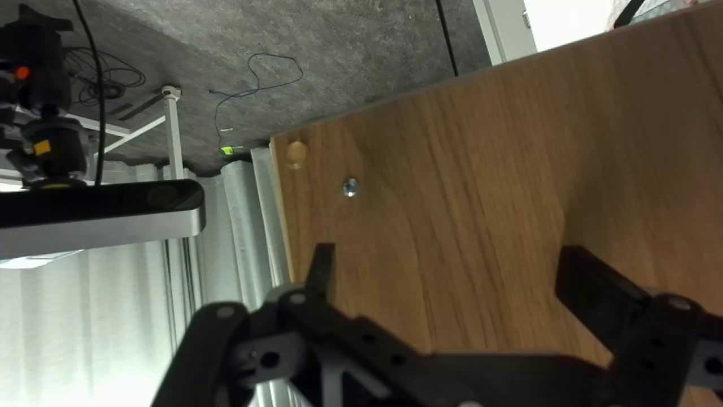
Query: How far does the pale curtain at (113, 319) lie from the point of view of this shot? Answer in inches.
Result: 103.8
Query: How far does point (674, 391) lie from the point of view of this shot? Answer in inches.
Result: 2.9
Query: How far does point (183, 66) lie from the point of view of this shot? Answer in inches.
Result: 87.8
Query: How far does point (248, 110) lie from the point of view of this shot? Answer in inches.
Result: 109.0
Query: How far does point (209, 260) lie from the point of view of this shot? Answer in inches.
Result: 132.0
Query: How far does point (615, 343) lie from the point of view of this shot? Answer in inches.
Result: 4.8
